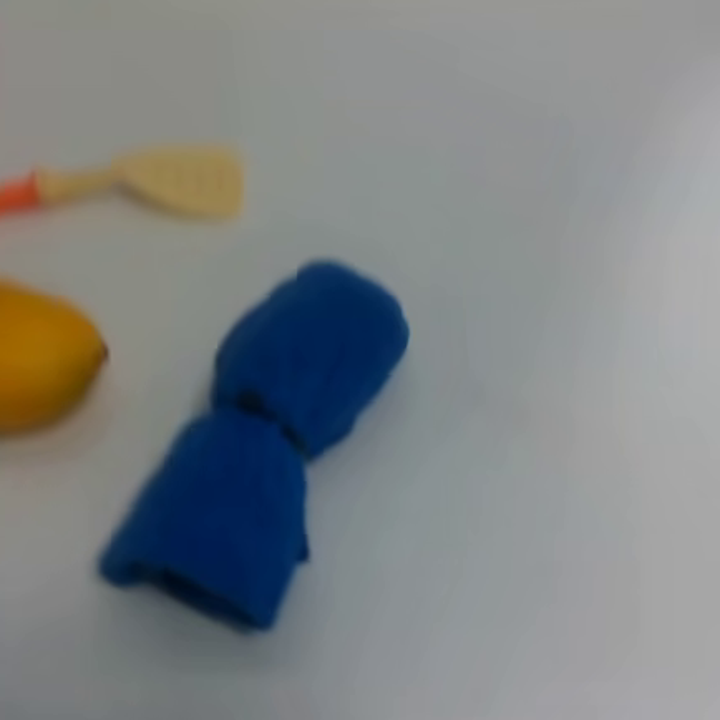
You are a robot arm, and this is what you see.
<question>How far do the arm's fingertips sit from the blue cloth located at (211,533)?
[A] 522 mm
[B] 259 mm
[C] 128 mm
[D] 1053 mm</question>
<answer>B</answer>
